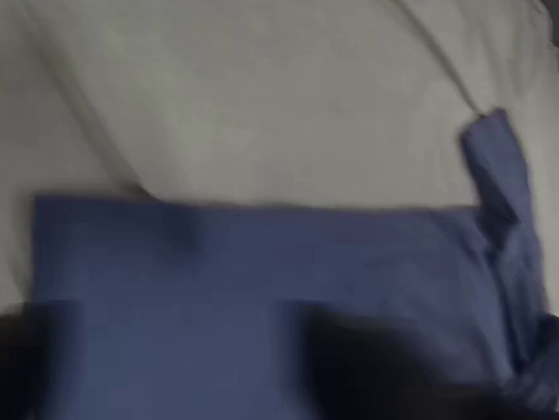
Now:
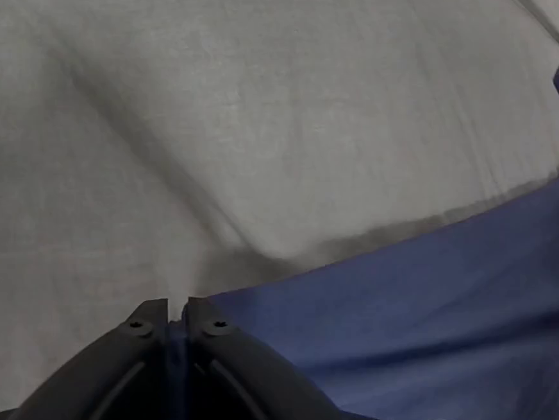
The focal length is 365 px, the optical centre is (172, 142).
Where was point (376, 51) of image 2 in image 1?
[298, 86]
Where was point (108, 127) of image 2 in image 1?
[66, 109]
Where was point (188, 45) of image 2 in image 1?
[142, 53]
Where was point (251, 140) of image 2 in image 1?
[179, 140]
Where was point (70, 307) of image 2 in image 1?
[14, 253]
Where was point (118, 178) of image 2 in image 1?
[68, 153]
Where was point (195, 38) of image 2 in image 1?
[150, 48]
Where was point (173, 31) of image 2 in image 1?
[132, 39]
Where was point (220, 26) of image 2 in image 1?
[172, 42]
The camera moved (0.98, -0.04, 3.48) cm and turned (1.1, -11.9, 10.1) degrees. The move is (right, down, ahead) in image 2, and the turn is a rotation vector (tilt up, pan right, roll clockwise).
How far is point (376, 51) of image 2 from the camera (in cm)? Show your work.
Same point in image 1: (298, 86)
Lens distortion: too large to triangulate
Depth ~ 18.7 cm
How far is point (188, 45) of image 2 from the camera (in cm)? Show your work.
Same point in image 1: (142, 53)
Lens distortion: small
Corrected for the turn = (142, 53) rotated by (-1.1, 11.9, -10.1) degrees = (203, 60)
Parallax in x = 203 - 188 = 15 px
Pixels from centre = 203 - 172 = 31 px
Depth = (focal length * move right - pixels from centre * move ahead) / parallax = (365 * 0.98 - 31 * 3.48) / 15 = (357.7 - 107.88) / 15 = 249.82 / 15 = 16.7 cm
